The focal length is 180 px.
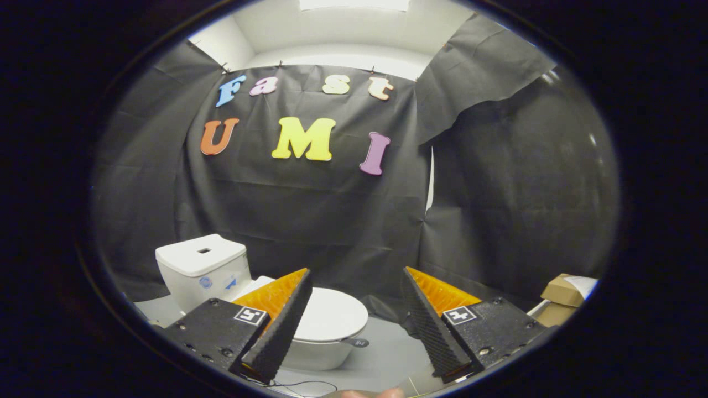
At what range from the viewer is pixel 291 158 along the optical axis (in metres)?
1.073

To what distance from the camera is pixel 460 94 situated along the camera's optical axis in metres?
0.696

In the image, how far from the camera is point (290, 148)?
1064 mm

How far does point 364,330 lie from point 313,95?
6.167ft

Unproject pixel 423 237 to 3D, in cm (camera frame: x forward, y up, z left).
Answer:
(106.6, -26.1, -41.3)

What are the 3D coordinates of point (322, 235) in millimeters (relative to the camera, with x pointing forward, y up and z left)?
(1146, -259, 245)

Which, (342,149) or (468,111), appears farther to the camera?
(342,149)

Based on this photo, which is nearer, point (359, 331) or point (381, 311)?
point (359, 331)

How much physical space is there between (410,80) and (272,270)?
82.98 inches

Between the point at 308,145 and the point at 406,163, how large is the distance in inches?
26.26

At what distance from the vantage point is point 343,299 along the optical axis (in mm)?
601

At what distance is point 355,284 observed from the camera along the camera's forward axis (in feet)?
3.865

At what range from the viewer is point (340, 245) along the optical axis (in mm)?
1171

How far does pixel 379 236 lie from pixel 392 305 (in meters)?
0.604

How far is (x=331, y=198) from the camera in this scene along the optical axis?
1.144 metres

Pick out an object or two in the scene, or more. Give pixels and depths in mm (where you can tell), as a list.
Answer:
- grey floor (387,348)
- cardboard box (561,298)
- toilet (221,276): 389 mm

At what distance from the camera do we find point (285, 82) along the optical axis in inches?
40.21

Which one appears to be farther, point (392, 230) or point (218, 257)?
point (392, 230)
